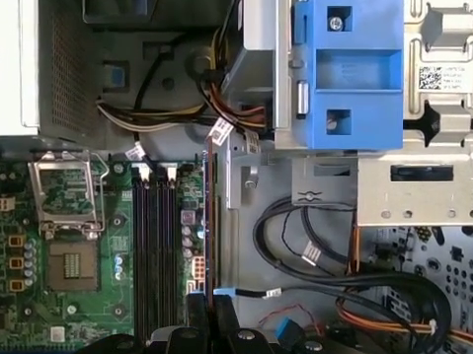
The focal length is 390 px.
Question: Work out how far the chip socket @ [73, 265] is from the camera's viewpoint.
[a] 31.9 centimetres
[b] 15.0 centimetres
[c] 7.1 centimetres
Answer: [a] 31.9 centimetres

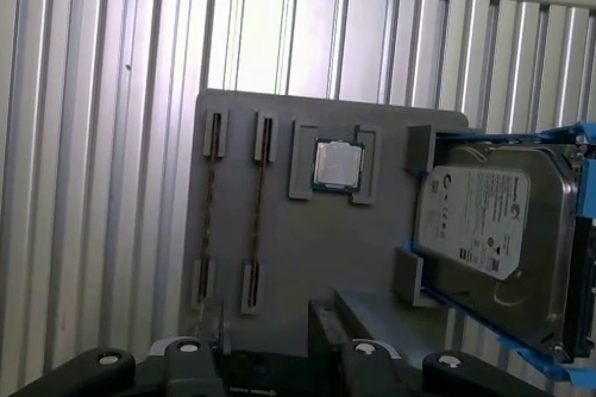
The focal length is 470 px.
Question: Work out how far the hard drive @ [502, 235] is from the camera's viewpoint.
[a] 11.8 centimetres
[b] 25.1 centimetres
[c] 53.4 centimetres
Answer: [b] 25.1 centimetres

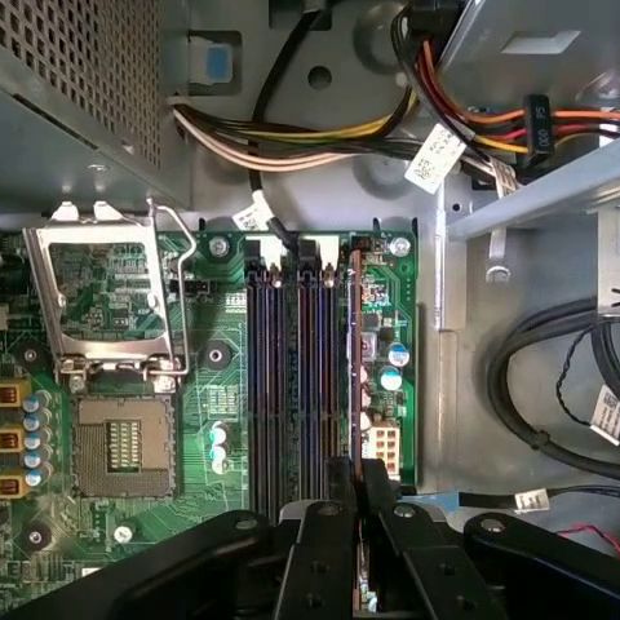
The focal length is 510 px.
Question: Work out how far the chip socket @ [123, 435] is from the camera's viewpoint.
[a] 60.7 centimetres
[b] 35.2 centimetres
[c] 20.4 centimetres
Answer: [c] 20.4 centimetres

